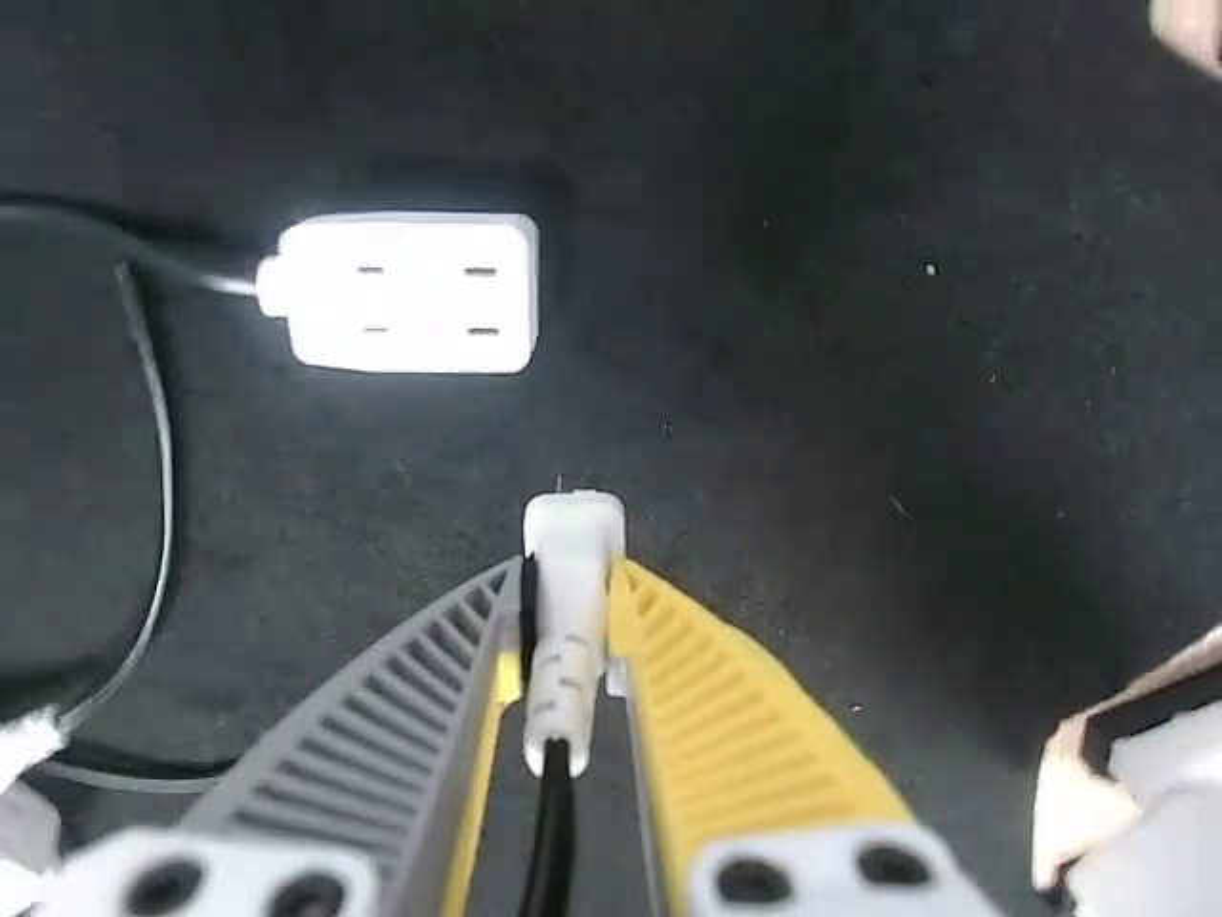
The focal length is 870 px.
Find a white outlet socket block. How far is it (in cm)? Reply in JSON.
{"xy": [403, 291], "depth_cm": 17.0}
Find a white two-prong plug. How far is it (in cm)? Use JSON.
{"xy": [571, 621], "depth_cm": 12.1}
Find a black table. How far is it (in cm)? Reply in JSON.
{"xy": [915, 287], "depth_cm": 18.6}
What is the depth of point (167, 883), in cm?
6.8
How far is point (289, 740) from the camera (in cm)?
8.8
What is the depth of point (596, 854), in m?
0.255
